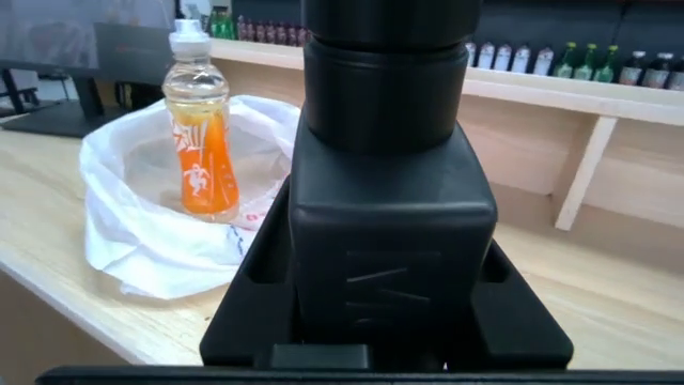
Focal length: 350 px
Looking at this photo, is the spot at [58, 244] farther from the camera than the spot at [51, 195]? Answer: No.
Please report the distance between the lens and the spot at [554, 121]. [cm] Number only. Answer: 50.1
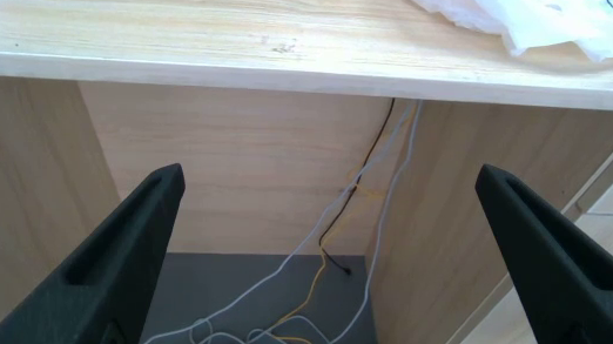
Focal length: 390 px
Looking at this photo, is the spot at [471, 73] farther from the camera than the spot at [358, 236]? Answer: No.
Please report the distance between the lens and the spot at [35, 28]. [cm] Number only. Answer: 33.5
